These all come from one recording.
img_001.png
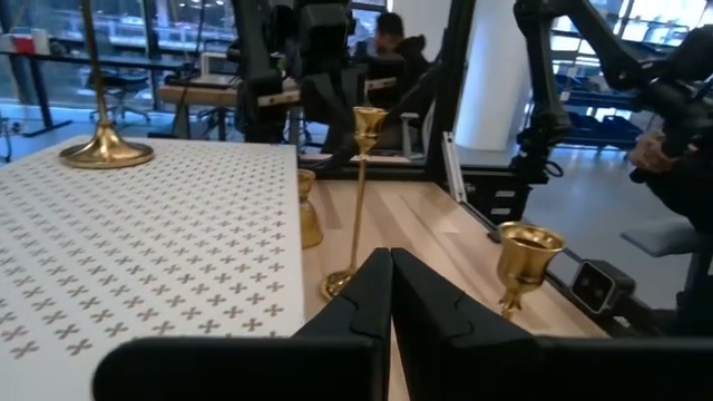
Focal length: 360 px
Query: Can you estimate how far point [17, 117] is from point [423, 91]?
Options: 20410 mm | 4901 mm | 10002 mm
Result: 4901 mm
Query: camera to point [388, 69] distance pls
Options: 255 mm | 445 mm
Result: 445 mm
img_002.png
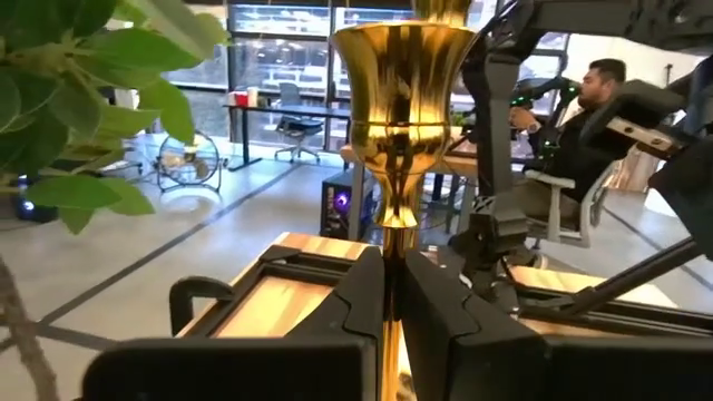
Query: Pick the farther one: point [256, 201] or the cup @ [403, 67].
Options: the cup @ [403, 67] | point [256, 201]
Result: point [256, 201]
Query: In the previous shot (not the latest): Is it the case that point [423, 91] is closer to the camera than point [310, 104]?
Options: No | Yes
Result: No
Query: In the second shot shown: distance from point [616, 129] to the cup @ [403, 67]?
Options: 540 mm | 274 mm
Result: 274 mm
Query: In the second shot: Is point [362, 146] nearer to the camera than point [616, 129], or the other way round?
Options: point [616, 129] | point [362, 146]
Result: point [362, 146]
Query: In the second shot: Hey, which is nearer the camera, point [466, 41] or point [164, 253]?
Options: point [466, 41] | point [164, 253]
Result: point [466, 41]
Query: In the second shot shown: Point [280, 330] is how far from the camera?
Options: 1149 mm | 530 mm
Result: 530 mm
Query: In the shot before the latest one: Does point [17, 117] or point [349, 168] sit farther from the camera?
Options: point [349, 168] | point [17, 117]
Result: point [17, 117]
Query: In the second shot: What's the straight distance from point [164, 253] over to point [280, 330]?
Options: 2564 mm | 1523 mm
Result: 2564 mm
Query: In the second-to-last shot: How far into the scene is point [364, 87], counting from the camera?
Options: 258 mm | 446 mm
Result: 446 mm
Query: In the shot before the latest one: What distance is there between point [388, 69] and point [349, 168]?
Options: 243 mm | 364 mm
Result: 364 mm
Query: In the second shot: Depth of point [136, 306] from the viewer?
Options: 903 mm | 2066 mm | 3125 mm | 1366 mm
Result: 2066 mm
